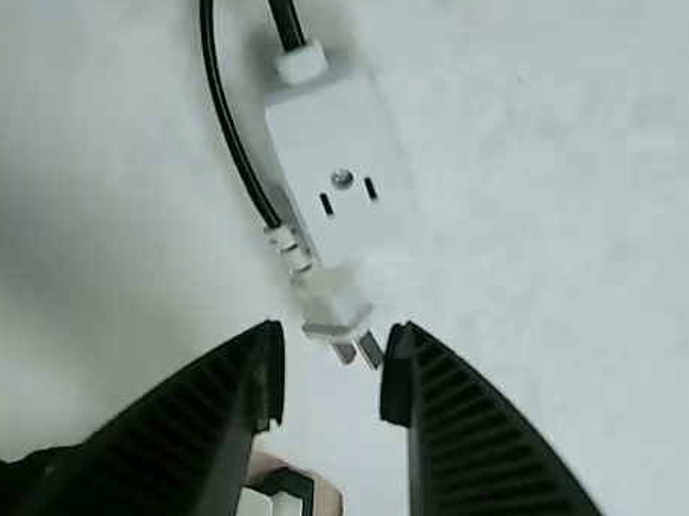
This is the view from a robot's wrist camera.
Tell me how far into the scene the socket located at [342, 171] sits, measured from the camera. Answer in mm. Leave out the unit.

168

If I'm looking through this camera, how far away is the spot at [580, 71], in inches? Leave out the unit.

7.0

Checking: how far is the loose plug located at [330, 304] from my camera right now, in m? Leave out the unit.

0.189

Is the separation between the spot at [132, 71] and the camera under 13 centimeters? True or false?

False

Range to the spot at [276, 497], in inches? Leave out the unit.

9.8

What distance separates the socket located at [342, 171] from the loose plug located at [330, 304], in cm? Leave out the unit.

4.1

